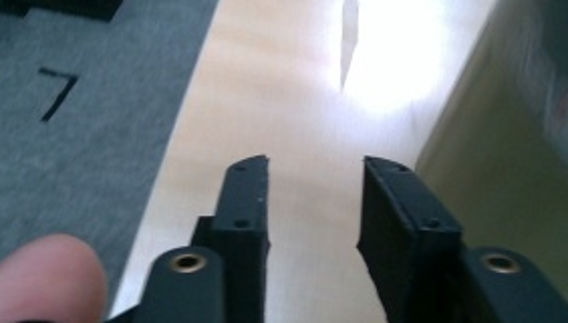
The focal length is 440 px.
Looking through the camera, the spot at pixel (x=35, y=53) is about 43 in away.
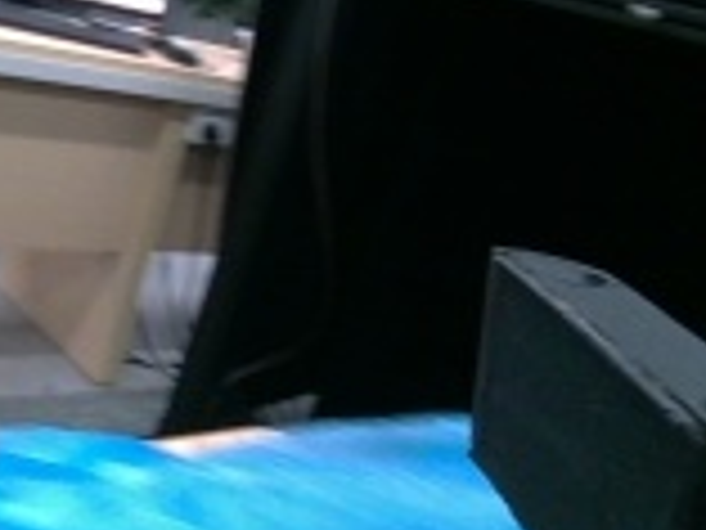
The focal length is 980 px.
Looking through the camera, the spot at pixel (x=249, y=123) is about 68 in away.
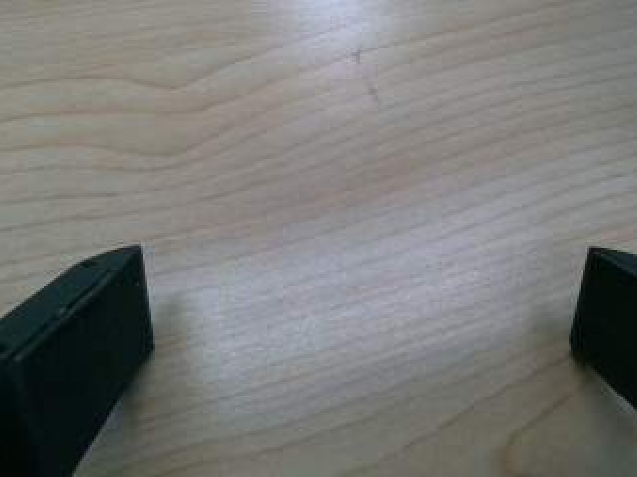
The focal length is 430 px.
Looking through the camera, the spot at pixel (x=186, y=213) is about 4 in away.
